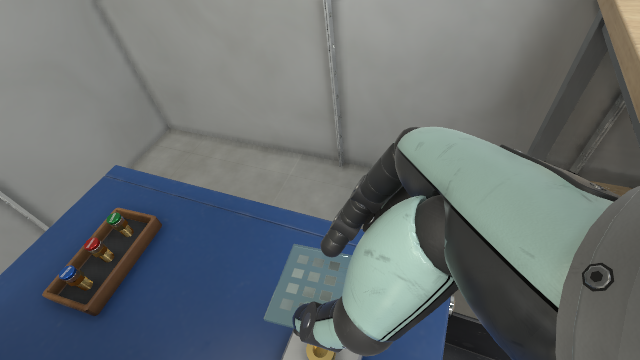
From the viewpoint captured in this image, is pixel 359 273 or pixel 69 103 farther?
pixel 69 103

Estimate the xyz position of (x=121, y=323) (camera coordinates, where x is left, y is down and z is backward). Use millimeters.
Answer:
(188, 136, -307)

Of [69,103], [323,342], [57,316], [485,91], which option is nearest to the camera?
[323,342]

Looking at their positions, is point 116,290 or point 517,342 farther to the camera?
point 116,290

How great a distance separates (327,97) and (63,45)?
3.648 ft

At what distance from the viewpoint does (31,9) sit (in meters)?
1.22

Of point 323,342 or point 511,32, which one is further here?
point 511,32

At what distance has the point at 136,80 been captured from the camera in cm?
168.2

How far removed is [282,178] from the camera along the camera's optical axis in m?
1.57

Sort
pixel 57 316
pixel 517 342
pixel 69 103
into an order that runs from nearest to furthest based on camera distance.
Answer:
pixel 517 342 < pixel 57 316 < pixel 69 103

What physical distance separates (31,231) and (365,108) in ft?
4.90

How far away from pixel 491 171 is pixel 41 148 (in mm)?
1745

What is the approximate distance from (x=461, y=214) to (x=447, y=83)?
115.4cm

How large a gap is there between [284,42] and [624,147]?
3.937 ft

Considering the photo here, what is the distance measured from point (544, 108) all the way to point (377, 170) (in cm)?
115.4

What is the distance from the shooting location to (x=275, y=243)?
0.35m

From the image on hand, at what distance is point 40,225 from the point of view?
1.37 metres

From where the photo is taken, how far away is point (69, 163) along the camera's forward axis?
1.46 meters

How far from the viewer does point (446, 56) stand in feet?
3.41

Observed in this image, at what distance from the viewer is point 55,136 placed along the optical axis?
4.538 ft

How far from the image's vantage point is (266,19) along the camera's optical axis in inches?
46.37

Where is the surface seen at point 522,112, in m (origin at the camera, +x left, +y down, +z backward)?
(-0.675, -0.225, -1.082)

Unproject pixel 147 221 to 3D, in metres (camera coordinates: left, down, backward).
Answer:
(0.200, 0.048, -0.375)
